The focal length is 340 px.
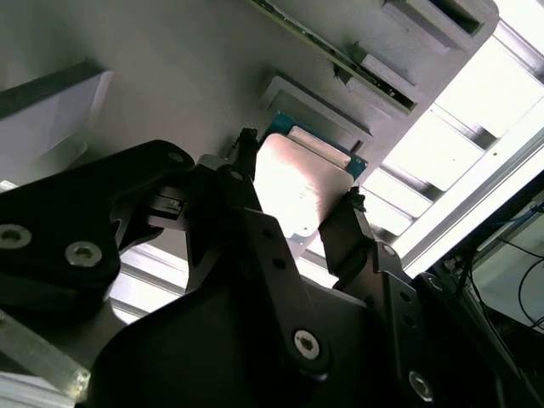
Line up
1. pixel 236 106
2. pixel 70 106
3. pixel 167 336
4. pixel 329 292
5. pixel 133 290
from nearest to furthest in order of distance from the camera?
pixel 167 336 < pixel 329 292 < pixel 70 106 < pixel 236 106 < pixel 133 290

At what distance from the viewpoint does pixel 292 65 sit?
15.8 cm

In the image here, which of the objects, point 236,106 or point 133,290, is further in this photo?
point 133,290

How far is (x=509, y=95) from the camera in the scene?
0.559ft

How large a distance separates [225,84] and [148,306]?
0.603 feet

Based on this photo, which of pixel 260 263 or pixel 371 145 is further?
pixel 371 145

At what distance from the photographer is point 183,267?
0.787ft

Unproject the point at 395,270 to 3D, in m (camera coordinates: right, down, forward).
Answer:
(0.041, 0.022, 0.109)

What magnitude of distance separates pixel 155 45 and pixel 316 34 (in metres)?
0.074

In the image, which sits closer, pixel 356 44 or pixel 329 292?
pixel 329 292

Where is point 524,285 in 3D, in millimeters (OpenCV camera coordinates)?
(908, 296, 1193)

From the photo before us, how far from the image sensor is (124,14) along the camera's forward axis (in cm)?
14.8

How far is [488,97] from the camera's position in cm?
17.1

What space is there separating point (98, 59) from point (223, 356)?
155 millimetres

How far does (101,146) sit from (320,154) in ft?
0.398

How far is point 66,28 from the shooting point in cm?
15.2

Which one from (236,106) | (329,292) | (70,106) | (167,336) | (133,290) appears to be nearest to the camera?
(167,336)

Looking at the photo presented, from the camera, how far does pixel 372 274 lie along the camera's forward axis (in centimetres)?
10.5

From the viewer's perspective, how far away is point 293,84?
0.522 ft

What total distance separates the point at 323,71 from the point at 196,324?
5.24 inches

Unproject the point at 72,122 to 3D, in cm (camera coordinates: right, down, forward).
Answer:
(-9.0, -3.6, 15.3)

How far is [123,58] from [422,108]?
0.484 ft

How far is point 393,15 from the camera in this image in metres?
0.145
